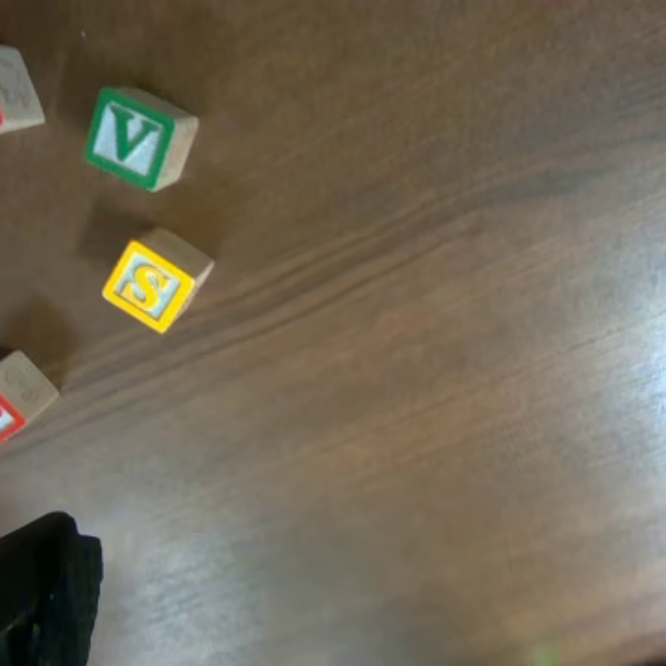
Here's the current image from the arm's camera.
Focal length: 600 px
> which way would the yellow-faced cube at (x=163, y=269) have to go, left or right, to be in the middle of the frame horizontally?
right
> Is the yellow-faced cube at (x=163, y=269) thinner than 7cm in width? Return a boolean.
true
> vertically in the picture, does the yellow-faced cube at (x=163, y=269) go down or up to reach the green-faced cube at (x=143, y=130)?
up
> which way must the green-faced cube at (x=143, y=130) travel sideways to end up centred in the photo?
right
